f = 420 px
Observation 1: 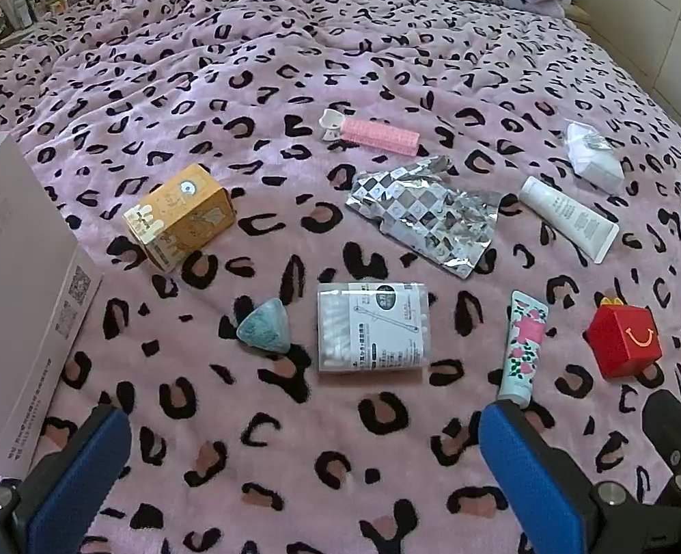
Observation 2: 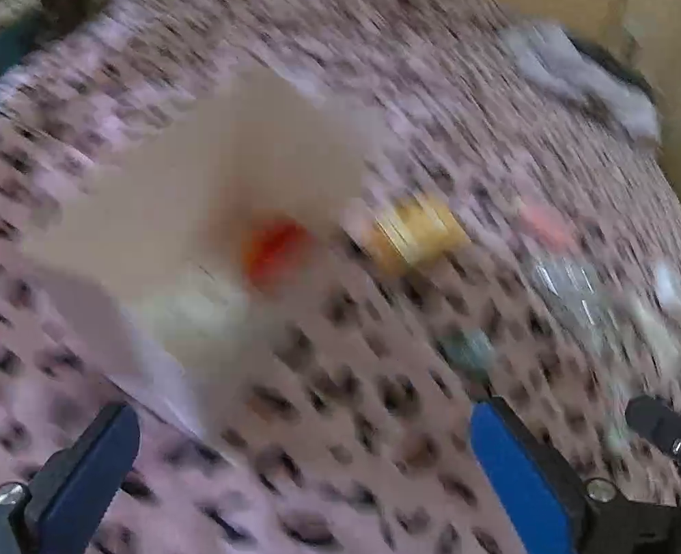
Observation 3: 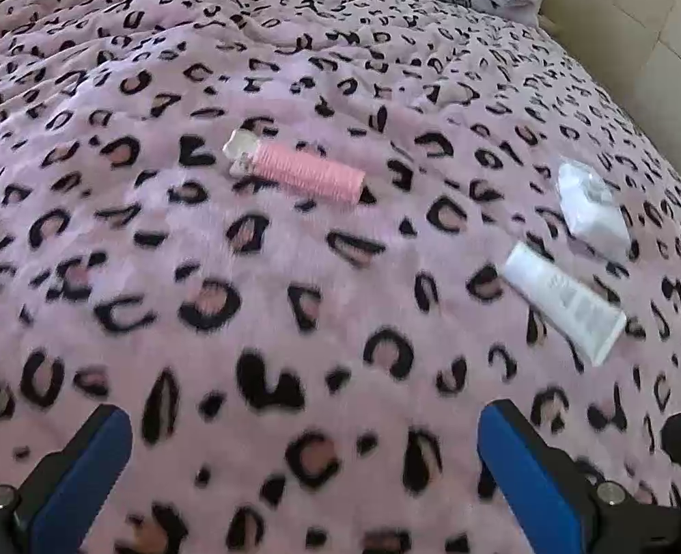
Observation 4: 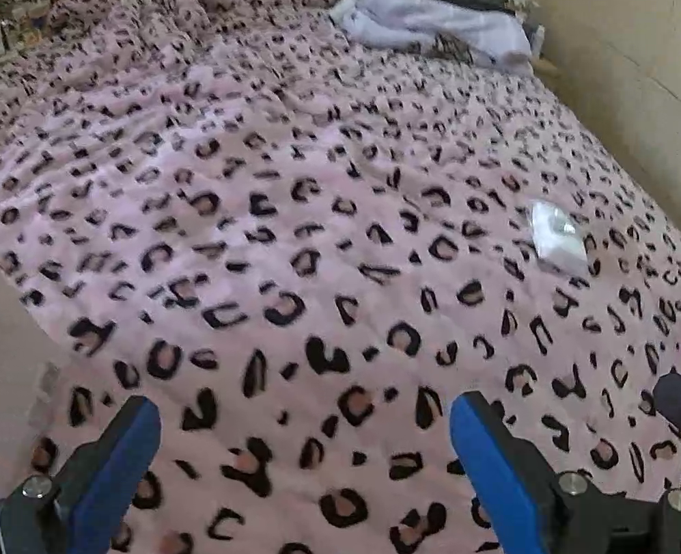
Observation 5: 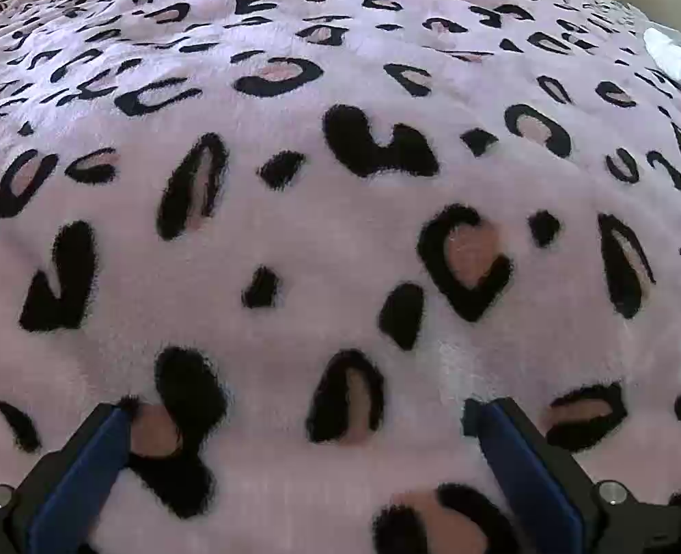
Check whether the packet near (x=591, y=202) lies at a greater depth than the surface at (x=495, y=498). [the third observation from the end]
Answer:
yes
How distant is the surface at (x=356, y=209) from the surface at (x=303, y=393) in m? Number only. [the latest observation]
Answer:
0.054
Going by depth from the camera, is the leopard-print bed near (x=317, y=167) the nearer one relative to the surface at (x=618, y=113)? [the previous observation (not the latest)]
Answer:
yes
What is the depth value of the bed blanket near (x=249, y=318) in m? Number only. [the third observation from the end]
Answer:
0.236
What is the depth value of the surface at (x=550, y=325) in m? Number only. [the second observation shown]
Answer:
0.410
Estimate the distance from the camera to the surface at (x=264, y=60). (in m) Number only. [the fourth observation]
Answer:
0.746
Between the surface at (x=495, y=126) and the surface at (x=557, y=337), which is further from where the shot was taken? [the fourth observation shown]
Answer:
surface at (x=495, y=126)
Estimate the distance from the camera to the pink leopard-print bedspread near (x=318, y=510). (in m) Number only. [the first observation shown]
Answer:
0.243
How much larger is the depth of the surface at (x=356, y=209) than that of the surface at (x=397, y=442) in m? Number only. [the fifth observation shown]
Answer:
0.031
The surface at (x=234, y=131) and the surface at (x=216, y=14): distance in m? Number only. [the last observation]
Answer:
0.182
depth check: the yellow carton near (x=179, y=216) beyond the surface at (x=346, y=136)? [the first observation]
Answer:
no
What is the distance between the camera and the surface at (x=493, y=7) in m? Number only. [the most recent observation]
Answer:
0.294
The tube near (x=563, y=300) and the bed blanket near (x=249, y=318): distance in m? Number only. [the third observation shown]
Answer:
0.211
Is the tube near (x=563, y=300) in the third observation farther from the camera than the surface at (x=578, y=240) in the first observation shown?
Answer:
no
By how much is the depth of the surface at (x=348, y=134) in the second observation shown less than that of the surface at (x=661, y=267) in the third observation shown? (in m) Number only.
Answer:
0.069
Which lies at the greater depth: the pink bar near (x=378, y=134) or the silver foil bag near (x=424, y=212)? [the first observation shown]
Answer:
pink bar
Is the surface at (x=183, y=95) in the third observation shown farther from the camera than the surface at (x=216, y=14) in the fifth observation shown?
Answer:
yes
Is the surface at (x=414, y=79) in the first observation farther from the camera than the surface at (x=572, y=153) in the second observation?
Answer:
no
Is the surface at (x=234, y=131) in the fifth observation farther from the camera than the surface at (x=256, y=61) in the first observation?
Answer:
no
